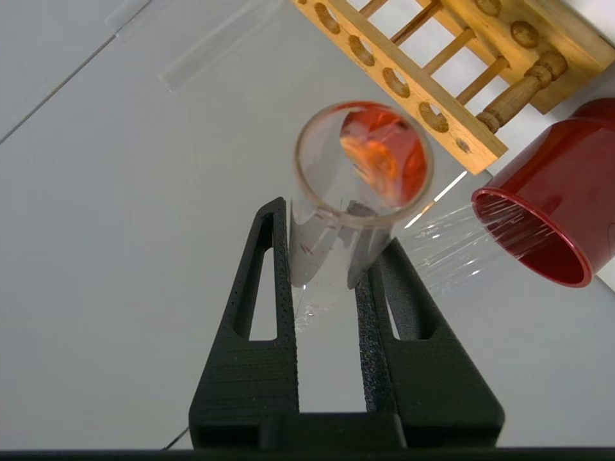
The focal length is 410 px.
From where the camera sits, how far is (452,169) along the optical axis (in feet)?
1.481

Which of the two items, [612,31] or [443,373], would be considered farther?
[612,31]

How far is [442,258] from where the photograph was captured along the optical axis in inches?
17.38

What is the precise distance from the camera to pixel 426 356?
0.260ft

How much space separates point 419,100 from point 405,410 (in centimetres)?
20.8

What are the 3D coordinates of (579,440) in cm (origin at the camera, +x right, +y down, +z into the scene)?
(26.9, 20.8, 42.3)

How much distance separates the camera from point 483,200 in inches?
11.09

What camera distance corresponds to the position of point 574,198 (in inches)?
8.99

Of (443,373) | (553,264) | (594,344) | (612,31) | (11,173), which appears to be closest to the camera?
(443,373)

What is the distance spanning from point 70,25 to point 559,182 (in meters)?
0.538

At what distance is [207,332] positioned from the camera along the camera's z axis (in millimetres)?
442

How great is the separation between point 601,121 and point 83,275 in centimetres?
48.1

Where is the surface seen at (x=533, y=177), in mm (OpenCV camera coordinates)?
(128, -30, 240)

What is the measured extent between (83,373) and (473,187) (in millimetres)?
470

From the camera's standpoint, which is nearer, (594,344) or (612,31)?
(612,31)

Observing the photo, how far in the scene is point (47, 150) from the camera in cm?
46.5

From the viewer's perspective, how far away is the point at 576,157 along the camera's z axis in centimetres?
23.8

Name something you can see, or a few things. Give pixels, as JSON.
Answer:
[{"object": "tube", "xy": [337, 246]}]
